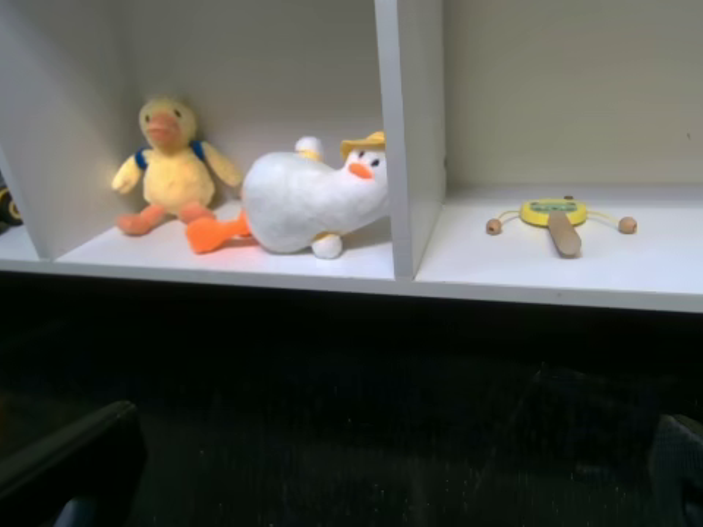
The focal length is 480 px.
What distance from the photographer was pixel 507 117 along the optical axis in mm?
438

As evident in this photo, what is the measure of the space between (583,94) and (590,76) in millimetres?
15

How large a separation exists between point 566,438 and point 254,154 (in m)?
0.39

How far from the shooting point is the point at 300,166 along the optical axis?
35.6cm

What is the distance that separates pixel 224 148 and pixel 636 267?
396 millimetres

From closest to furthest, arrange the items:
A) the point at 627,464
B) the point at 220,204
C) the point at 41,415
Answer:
the point at 627,464 < the point at 41,415 < the point at 220,204

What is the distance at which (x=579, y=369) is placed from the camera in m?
0.35

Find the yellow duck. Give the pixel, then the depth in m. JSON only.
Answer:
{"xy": [172, 164], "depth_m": 0.459}

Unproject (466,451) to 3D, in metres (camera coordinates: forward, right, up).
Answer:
(0.298, 0.073, -0.119)

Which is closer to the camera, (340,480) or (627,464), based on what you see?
(627,464)

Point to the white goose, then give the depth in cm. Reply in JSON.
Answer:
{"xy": [309, 198], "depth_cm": 34.5}

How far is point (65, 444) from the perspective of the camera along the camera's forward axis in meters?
0.08

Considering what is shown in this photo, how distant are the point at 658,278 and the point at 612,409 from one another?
0.09 m

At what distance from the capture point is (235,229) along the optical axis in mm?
394

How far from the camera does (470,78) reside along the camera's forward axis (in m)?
0.43

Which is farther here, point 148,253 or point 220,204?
point 220,204

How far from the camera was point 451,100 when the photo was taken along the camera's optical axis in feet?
1.45

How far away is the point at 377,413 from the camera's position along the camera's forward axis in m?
0.34

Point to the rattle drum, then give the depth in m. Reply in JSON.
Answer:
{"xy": [558, 220], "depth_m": 0.356}

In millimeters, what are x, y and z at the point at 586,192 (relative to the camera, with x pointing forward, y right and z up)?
(426, 214, 65)
